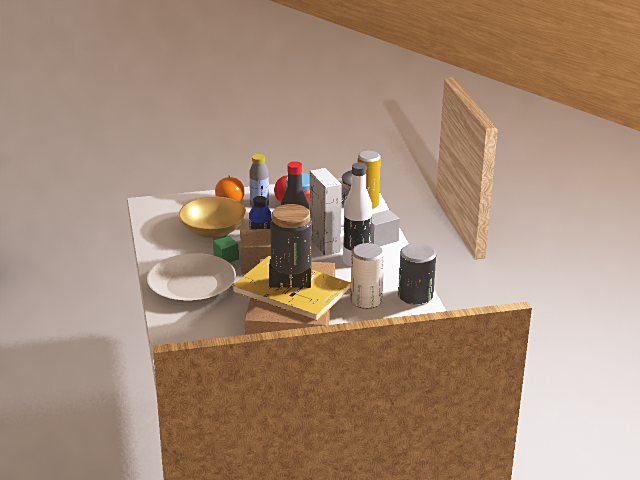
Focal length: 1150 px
How far is the spot at (x=603, y=389) from where the picture was taken (feet)? Digits only.
11
distance camera the block at (x=384, y=228)
(in feet) Digits only.
8
How far away from the viewer does the box at (x=254, y=247) sit (feet)? Digits only.
8
